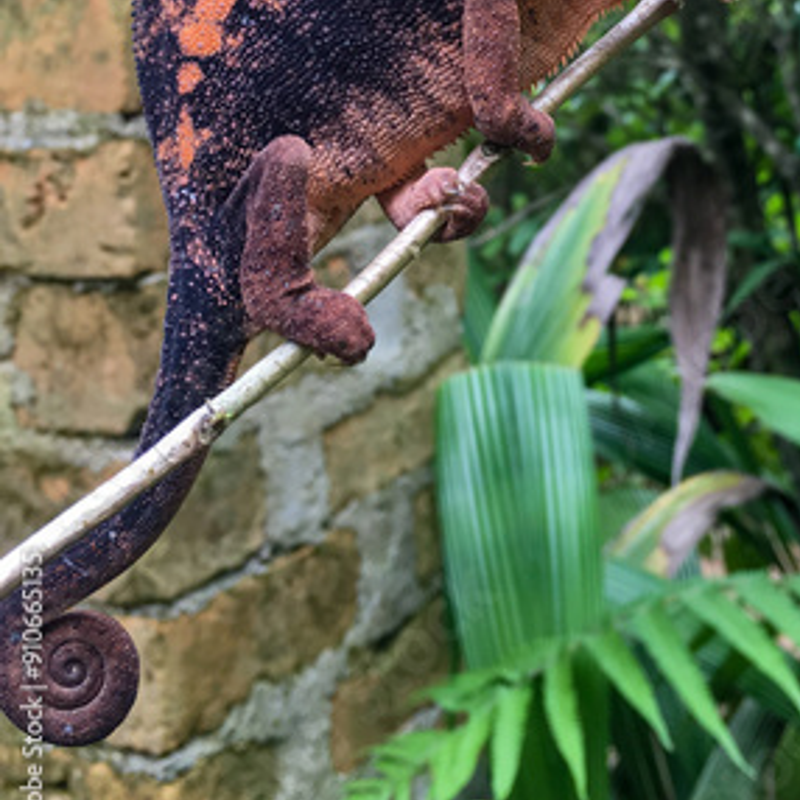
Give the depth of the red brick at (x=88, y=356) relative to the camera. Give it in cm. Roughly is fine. 75
